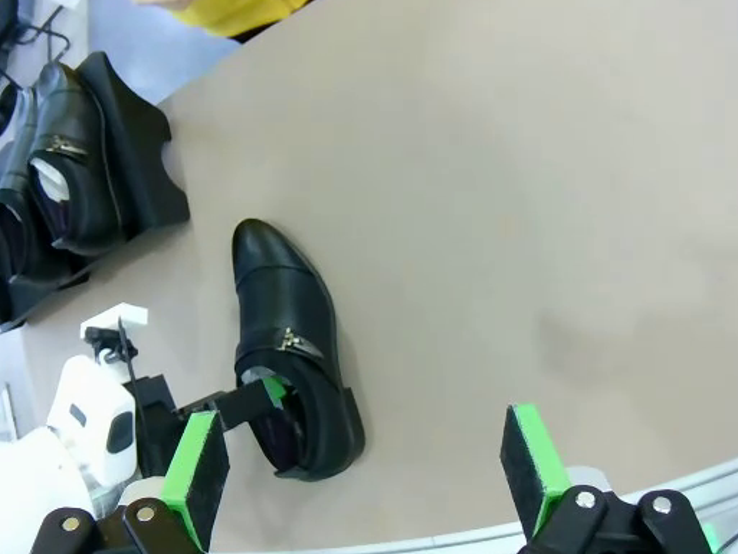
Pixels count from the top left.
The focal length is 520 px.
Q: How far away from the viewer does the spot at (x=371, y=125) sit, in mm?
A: around 515 mm
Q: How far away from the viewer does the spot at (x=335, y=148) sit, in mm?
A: around 531 mm
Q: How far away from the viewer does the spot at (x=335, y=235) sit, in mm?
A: around 526 mm
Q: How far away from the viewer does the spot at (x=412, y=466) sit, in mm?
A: around 478 mm
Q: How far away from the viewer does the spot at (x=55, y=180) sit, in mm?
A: around 500 mm
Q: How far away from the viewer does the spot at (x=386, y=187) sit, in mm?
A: around 505 mm
